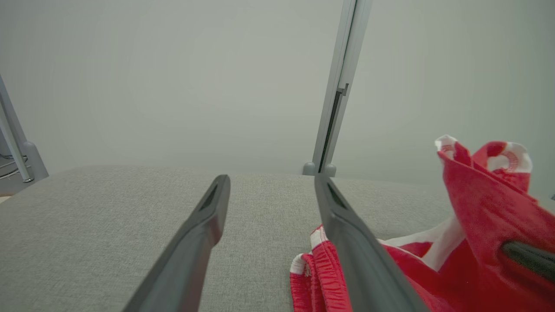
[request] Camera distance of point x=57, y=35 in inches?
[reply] ~21.2 inches
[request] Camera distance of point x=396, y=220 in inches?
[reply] ~11.9 inches
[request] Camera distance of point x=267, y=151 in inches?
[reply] ~28.6 inches
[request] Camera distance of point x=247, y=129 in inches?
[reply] ~27.1 inches
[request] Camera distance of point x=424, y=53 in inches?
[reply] ~23.1 inches
